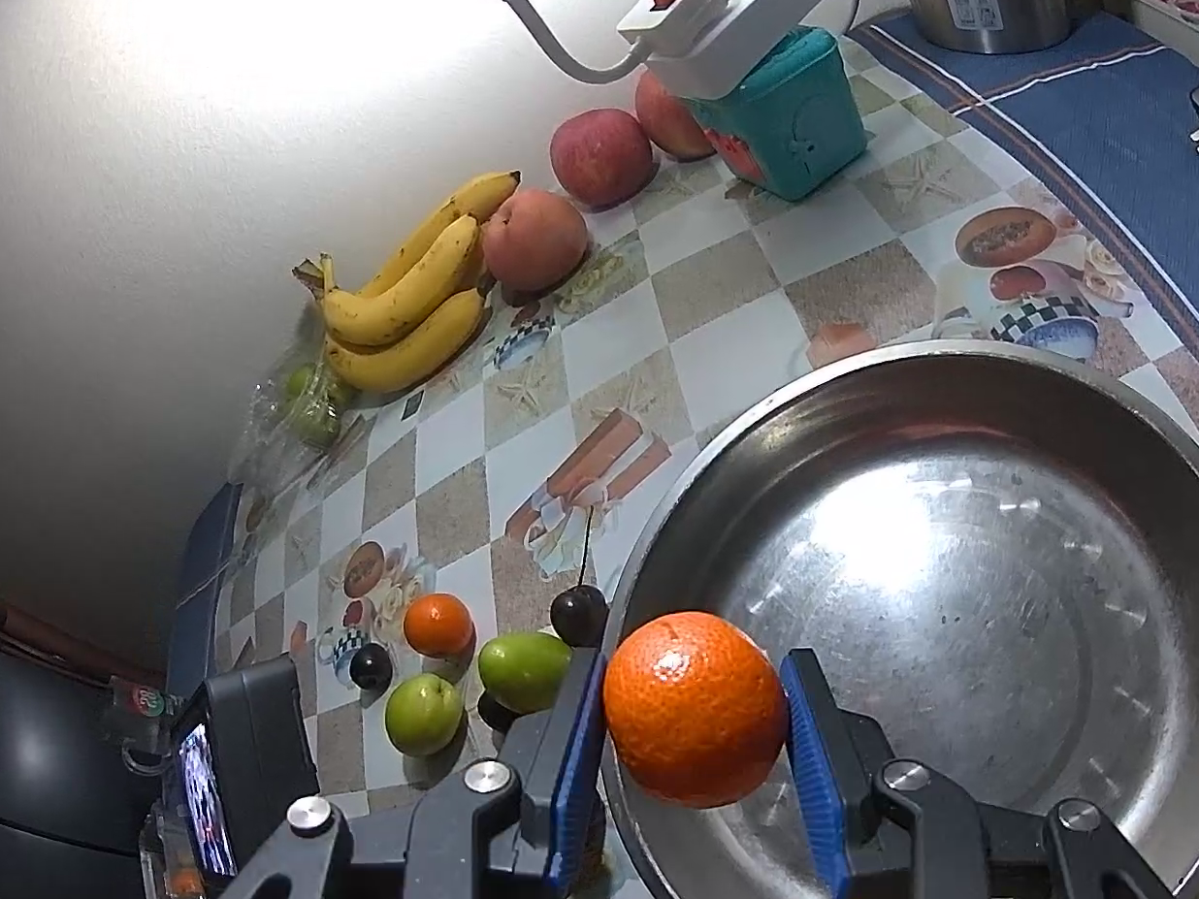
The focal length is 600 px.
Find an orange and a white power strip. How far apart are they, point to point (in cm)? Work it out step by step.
Orange: pixel (694, 722), depth ≈ 9.9 cm
White power strip: pixel (730, 8), depth ≈ 21.1 cm
Difference in the image plane ≈ 28.3 cm
Depth difference = 21.1 − 9.9 = 11.2 cm
Distance = √(difference in the image plane² + depth difference²) = √(28.3² + 11.2²) = 30.4 cm
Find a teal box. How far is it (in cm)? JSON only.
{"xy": [789, 119], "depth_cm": 26.1}
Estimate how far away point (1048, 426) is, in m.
0.186
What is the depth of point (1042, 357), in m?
0.177
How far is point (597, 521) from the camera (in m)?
0.290
